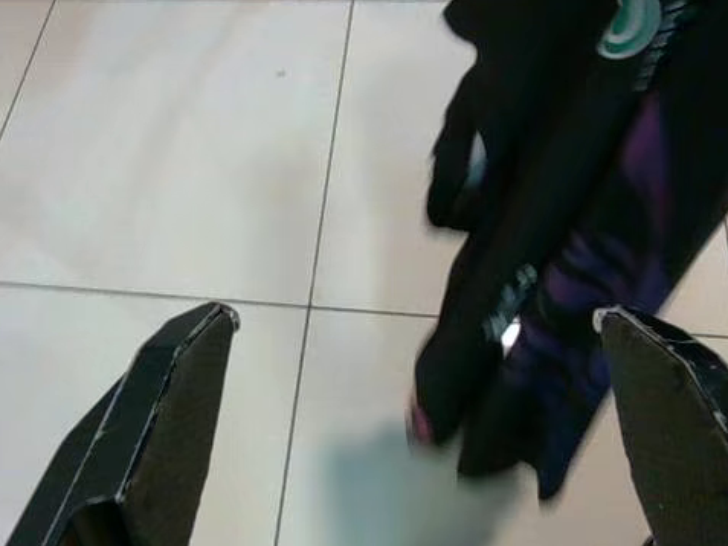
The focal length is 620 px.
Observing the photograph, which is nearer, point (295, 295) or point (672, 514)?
point (672, 514)

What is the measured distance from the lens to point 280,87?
0.950 m

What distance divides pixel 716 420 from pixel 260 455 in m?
0.756

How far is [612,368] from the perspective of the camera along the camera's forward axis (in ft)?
0.370

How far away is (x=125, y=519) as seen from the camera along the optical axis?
70 mm

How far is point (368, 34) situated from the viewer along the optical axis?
972mm

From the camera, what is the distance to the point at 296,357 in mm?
817

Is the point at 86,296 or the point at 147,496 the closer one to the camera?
the point at 147,496

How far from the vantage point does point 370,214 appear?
0.874 m

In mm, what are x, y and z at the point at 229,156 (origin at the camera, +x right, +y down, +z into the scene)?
(-200, -174, 915)

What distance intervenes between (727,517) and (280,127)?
904mm

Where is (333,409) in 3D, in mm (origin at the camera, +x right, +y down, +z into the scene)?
(-39, 173, 795)

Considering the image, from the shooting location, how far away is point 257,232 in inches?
34.41

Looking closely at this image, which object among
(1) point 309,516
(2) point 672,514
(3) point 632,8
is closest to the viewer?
(2) point 672,514

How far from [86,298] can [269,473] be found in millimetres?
351

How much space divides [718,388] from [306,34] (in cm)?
99.4

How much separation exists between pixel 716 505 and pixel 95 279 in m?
0.892

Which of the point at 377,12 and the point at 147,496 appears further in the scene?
the point at 377,12

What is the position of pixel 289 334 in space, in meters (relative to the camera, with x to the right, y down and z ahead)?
(-0.100, 0.081, 0.827)

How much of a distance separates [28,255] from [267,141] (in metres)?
0.379

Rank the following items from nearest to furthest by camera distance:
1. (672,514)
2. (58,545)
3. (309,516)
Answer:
1. (58,545)
2. (672,514)
3. (309,516)

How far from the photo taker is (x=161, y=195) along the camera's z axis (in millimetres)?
899

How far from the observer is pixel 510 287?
0.392 meters
